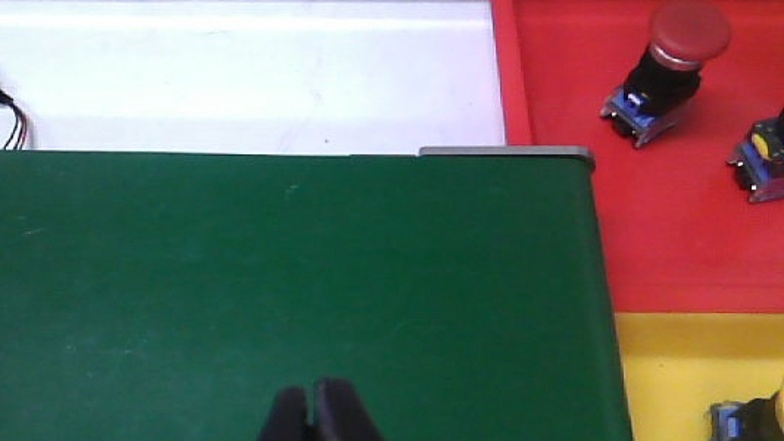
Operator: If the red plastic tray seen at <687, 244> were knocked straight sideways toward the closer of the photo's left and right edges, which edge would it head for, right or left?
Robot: right
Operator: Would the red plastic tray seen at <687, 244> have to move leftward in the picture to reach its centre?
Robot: yes
